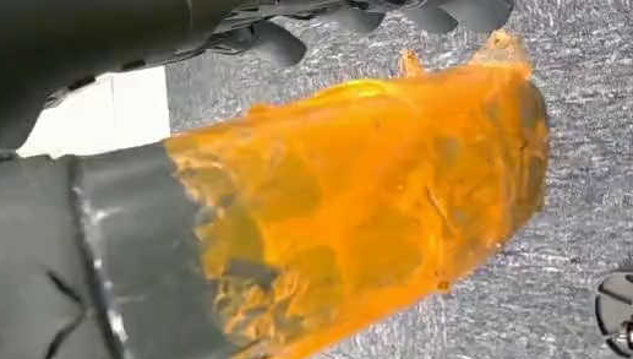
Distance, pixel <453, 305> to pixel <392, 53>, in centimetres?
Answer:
approximately 37.9 cm
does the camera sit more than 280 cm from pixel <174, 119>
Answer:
nope
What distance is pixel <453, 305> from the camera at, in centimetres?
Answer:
approximately 74.0 cm
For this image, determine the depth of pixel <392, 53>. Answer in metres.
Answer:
approximately 0.768 m
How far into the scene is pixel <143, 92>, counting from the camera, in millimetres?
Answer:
approximately 1378 mm
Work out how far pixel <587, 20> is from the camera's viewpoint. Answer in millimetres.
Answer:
approximately 545 mm
